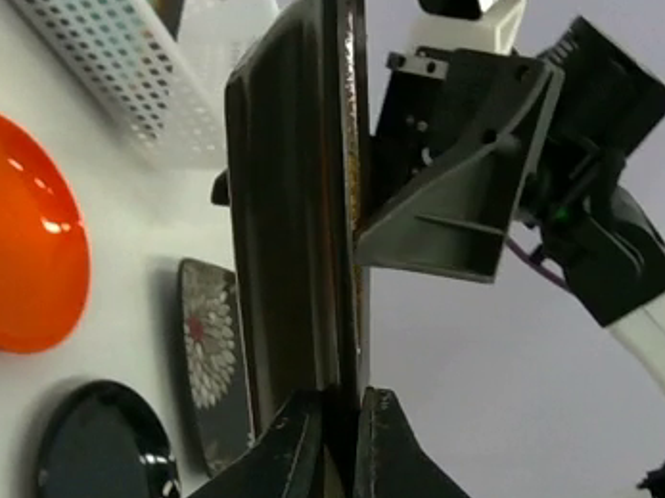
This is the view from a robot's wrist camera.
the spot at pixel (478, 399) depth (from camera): 93.1 cm
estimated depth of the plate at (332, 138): 13.3 cm
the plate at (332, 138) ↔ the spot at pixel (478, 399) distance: 84.6 cm
